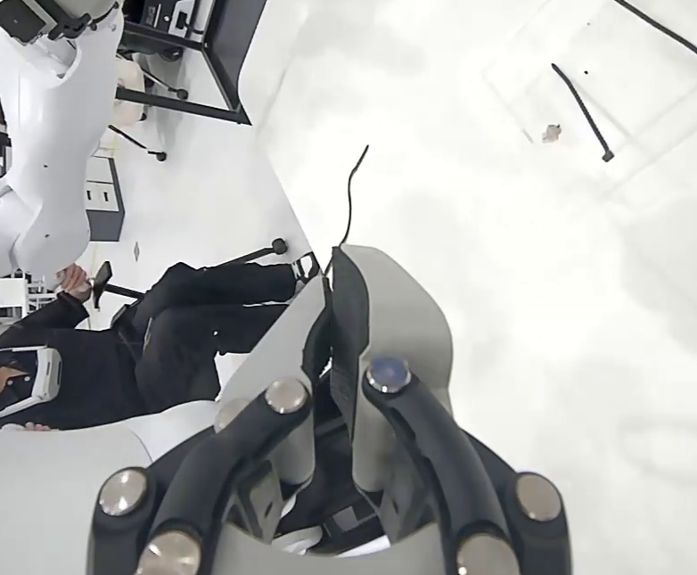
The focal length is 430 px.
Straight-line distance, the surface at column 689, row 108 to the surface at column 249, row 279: 103.6cm.
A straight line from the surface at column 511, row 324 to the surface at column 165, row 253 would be 266.8cm long.
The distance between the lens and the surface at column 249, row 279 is 113.8cm.
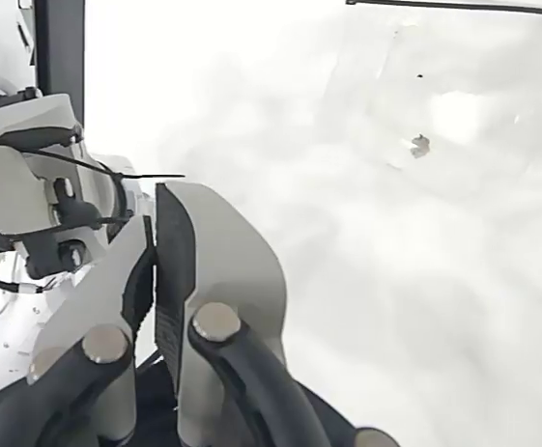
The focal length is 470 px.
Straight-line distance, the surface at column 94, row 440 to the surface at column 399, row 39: 25.2cm.
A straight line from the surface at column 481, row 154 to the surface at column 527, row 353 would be 10.2cm long.
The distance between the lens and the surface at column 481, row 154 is 25.4cm.
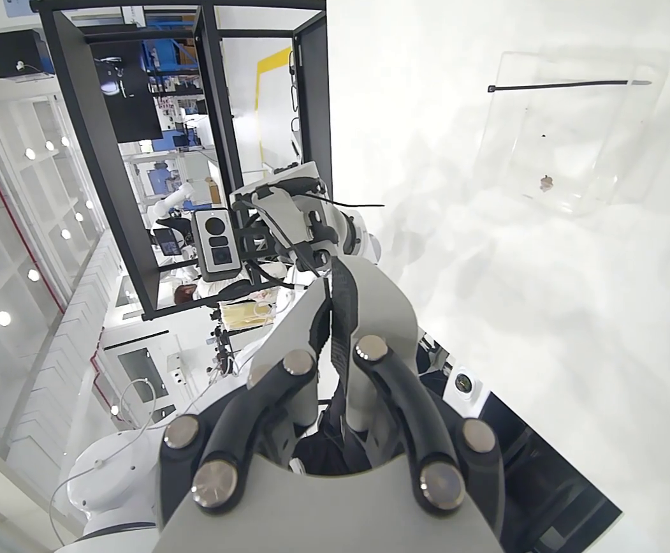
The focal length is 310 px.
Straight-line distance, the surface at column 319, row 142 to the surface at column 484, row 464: 96.7cm.
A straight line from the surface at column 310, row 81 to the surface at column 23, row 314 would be 483.5cm long.
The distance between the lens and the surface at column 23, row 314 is 371.1cm.
